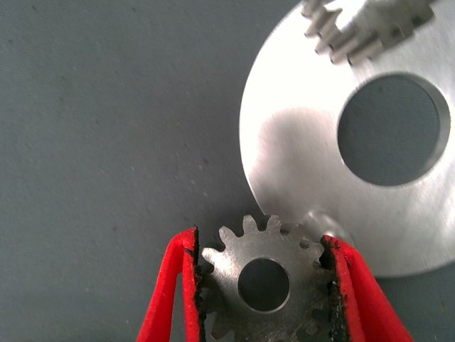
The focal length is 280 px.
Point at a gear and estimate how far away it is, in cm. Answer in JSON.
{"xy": [286, 249], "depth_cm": 8.0}
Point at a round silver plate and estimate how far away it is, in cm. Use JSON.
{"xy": [297, 94], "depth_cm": 12.5}
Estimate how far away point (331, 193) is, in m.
0.13
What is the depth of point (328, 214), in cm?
13.2
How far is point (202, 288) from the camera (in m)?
0.08
